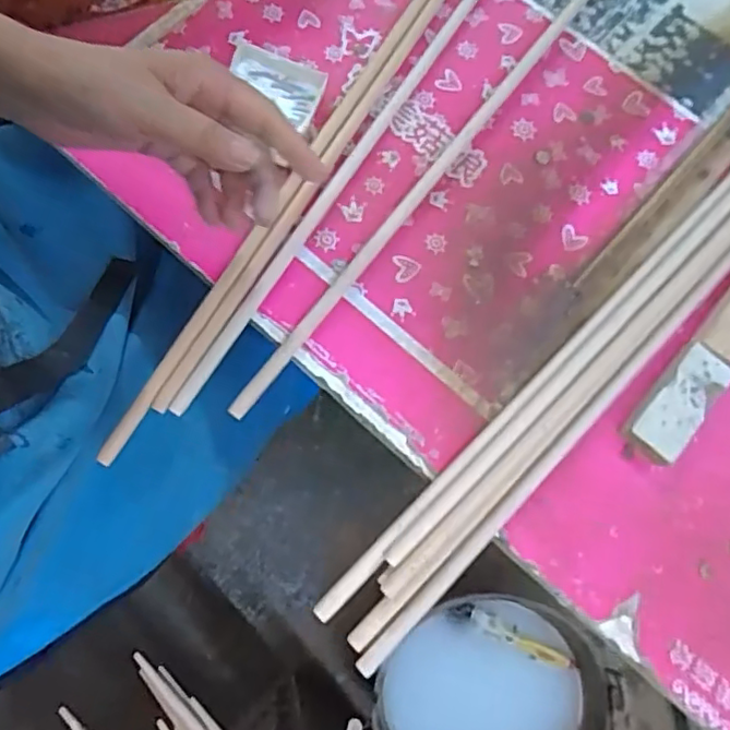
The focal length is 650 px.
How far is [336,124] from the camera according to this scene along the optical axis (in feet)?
1.538

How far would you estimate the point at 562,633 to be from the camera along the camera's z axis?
903 millimetres

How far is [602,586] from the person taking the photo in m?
0.430

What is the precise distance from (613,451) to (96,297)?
378 millimetres

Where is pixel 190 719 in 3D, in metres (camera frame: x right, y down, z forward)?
(-0.153, 0.303, 0.591)

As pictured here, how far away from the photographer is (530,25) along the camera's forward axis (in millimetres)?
507

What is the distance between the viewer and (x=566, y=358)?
449 mm

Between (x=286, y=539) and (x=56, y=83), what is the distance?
837 mm

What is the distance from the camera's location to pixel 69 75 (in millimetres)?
306

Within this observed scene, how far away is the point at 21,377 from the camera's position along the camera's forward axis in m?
0.388

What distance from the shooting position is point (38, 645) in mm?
426

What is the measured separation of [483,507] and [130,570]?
0.249m

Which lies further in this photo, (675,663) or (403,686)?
(403,686)

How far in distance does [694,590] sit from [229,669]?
28.35 inches

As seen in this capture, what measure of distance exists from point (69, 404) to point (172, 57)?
225mm

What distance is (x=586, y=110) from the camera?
50.2 cm

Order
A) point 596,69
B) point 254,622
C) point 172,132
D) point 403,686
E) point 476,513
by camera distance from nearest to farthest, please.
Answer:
point 172,132, point 476,513, point 596,69, point 403,686, point 254,622

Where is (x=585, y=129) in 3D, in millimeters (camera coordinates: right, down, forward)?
(167, -181, 500)

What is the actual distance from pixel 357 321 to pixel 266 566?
686 millimetres

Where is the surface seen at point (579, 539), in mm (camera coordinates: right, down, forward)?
(131, 105, 435)

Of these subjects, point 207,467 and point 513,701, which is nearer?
point 207,467

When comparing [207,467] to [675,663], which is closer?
[675,663]

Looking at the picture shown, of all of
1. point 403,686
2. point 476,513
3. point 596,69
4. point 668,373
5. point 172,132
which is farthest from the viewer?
point 403,686
